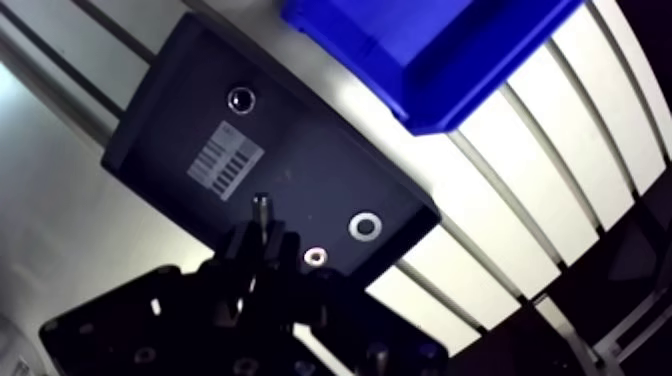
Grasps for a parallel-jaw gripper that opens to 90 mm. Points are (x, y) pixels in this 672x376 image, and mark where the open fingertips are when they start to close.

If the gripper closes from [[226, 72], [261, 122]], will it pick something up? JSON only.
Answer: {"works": true}

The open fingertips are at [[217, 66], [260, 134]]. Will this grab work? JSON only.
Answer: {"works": true}

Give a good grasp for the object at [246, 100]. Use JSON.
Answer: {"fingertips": [[224, 75], [264, 118]]}

